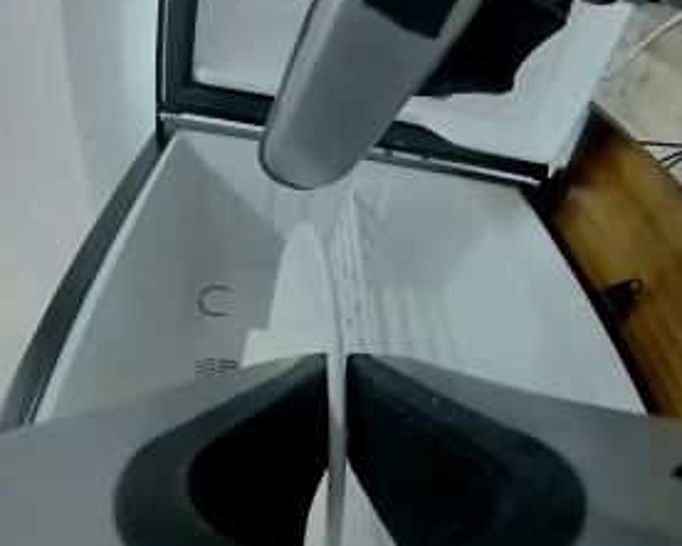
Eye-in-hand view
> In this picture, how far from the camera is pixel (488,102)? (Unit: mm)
394
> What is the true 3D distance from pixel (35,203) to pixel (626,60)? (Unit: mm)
4132
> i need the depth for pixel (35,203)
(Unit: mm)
2655
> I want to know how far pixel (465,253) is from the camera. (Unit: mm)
576
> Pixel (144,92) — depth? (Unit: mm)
2327
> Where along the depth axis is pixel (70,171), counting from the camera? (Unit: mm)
2438
